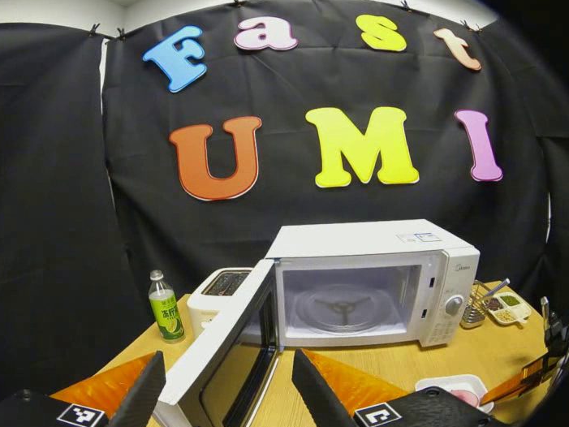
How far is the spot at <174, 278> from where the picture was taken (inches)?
32.6 in
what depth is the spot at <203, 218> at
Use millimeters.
801 mm
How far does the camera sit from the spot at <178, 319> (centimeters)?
51.3 cm
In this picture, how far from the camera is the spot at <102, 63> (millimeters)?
707 mm
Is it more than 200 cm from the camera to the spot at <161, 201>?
no
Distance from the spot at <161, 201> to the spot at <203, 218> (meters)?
0.157 m
